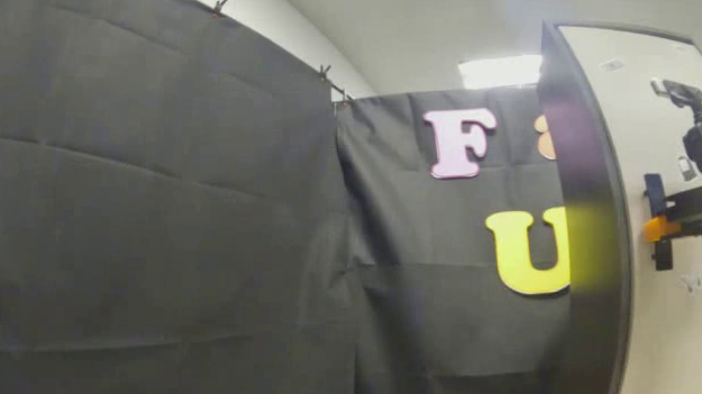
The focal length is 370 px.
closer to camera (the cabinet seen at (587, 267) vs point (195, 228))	The cabinet seen at (587, 267)
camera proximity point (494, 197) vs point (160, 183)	Point (160, 183)
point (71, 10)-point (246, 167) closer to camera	Point (71, 10)
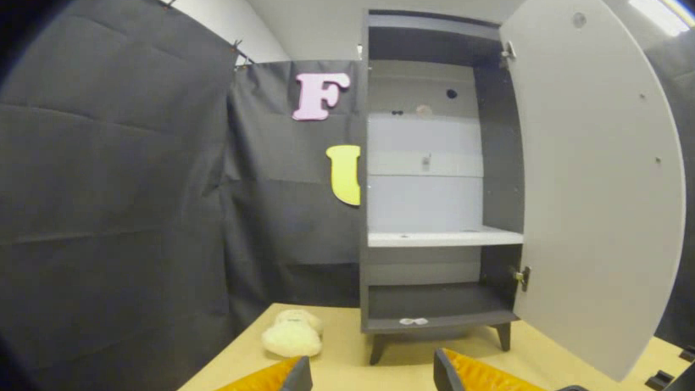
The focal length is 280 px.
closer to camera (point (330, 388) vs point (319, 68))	Point (330, 388)
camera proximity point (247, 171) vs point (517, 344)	Point (517, 344)
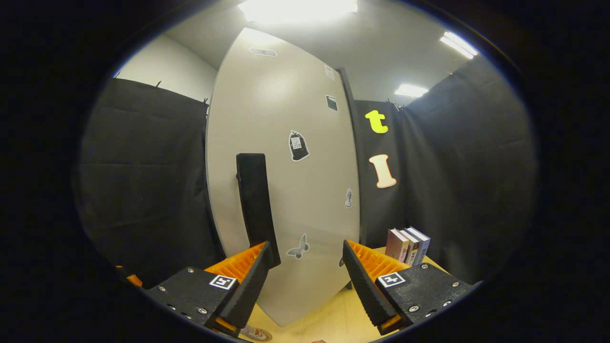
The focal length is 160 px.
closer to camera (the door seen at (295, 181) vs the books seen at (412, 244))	The door
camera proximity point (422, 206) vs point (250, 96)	Point (250, 96)
